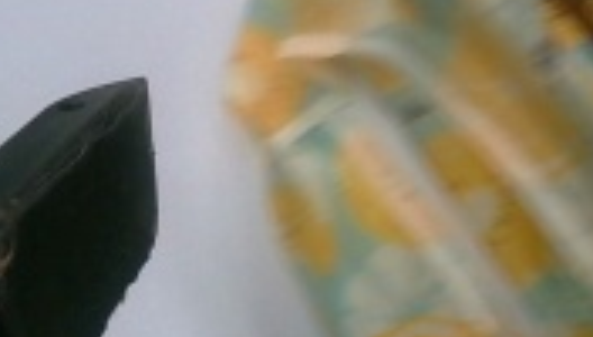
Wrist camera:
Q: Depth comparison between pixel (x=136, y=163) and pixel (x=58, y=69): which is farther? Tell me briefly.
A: Pixel (x=58, y=69) is farther.
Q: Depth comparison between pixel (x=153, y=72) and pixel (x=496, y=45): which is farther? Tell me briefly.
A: Pixel (x=153, y=72) is farther.
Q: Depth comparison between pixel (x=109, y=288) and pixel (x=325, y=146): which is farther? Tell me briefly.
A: Pixel (x=325, y=146) is farther.
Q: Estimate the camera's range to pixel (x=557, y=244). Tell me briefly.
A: I'd estimate 17.9 cm.
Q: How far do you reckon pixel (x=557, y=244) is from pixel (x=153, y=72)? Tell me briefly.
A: Around 13.8 cm.
